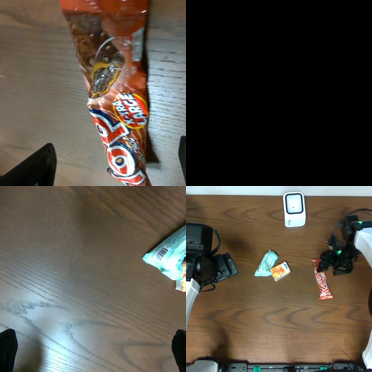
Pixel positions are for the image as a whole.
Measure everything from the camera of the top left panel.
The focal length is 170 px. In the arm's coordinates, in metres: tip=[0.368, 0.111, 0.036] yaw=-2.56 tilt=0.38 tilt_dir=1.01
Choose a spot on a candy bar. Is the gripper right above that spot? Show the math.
Candy bar: pixel (114, 104)
Going straight down, the gripper lands at: (126, 119)
Offset right in the picture ~ -0.010 m
Offset up in the picture ~ 0.012 m
Picture right, in the arm's axes = (cos(yaw), sin(yaw)) = (cos(-2.56), sin(-2.56)) = (-0.836, -0.549)
Picture up, in the arm's axes = (-sin(yaw), cos(yaw)) = (0.549, -0.836)
Move = offset right * picture right + offset up * picture up = -0.010 * (-0.836, -0.549) + 0.012 * (0.549, -0.836) = (0.015, -0.005) m
Goal = tip + move = (0.368, 0.111) + (0.015, -0.005) = (0.383, 0.106) m
Length of the move = sqrt(0.015**2 + (-0.005)**2) = 0.016 m
Lined up (within 0.02 m)? 0.016 < 0.02, so yes
